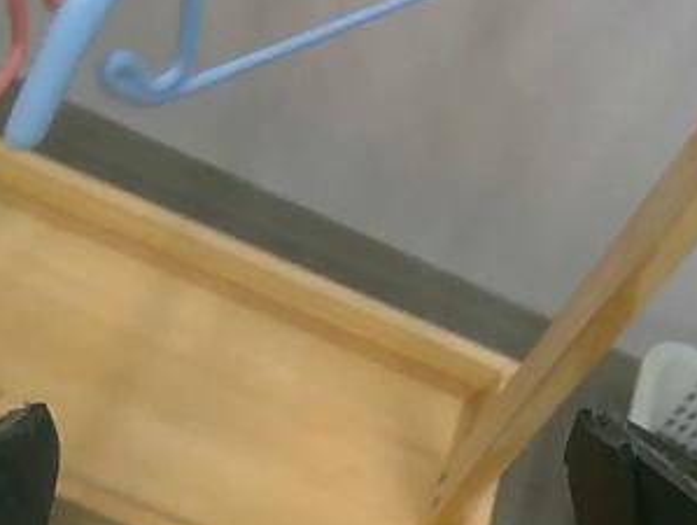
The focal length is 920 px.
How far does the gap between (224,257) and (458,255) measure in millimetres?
211

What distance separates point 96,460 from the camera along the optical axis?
57.8 cm

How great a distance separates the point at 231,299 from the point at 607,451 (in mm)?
575

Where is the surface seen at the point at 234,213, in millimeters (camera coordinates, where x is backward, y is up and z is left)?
(-768, 40, 96)

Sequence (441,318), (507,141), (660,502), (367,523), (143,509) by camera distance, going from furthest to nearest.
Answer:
(441,318)
(507,141)
(367,523)
(143,509)
(660,502)

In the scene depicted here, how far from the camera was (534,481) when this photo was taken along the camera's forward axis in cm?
67.6

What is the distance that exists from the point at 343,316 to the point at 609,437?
0.559m

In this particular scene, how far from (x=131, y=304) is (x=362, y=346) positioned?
17.7 centimetres

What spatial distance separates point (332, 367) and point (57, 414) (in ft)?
0.664

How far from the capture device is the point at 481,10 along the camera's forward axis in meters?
0.633

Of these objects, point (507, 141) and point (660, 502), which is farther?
point (507, 141)

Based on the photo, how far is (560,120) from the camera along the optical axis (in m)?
0.668

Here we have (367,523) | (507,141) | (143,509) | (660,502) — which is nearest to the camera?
(660,502)

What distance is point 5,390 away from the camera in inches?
23.33

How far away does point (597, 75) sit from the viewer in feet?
2.092

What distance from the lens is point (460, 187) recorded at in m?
0.736

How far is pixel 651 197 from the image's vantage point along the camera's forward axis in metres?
0.416

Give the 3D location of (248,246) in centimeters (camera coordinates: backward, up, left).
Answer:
(-75.1, 1.2, 8.2)

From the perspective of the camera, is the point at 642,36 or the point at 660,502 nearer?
the point at 660,502

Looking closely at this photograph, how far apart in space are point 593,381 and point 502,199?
0.568 feet

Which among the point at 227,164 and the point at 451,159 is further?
the point at 227,164

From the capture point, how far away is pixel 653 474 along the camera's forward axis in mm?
117

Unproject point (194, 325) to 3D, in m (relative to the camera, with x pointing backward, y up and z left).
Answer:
(-0.673, -0.047, 0.114)
